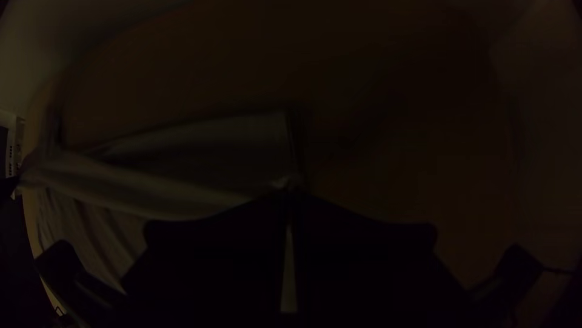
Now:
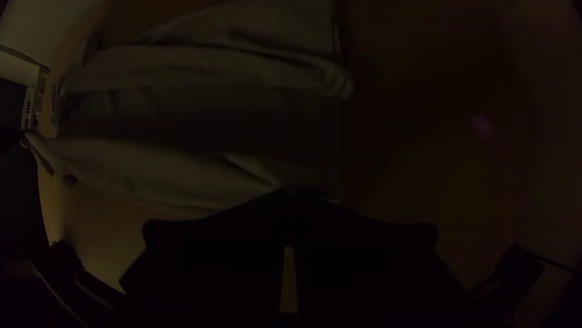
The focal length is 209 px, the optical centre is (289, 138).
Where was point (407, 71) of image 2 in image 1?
[380, 216]
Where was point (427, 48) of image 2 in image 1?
[410, 174]
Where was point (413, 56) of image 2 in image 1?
[390, 193]
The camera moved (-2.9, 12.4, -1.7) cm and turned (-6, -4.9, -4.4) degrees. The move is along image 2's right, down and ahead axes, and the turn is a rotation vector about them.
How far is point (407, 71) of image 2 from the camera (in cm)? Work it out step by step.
In image 1: (380, 216)
Lens distortion: too large to triangulate
Estimated depth: about 17.7 cm
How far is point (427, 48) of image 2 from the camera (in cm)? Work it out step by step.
In image 1: (410, 174)
Lens distortion: too large to triangulate
Estimated depth: about 17.6 cm
